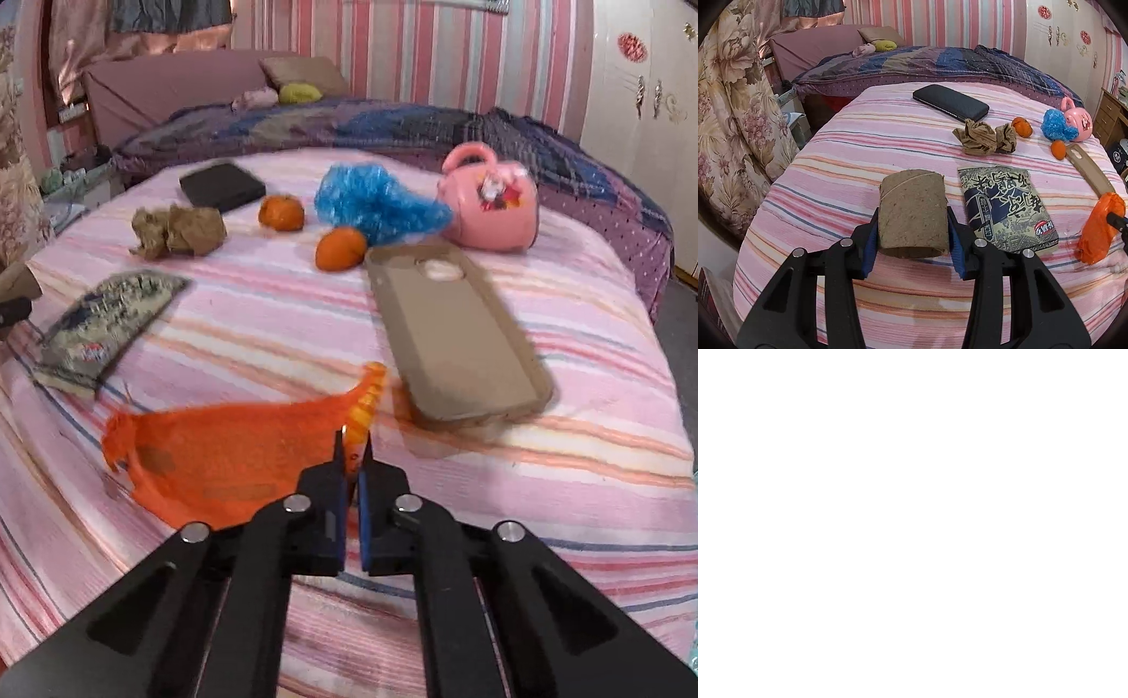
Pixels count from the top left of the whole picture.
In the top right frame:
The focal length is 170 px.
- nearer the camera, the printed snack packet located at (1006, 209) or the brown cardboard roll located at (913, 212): The brown cardboard roll
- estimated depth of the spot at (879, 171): 19.7cm
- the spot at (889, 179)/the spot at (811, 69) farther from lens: The spot at (811, 69)
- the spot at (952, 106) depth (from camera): 29.2cm
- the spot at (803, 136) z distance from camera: 53.9cm
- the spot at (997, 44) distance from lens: 176.5cm
